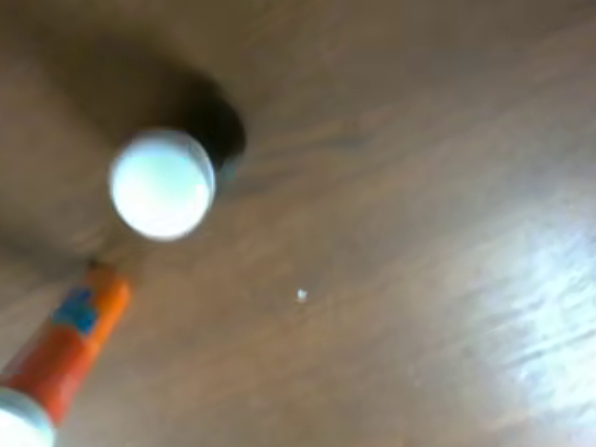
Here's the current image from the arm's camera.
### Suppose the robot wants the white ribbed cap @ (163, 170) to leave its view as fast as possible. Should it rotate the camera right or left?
Right

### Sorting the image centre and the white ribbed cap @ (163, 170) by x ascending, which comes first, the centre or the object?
The object

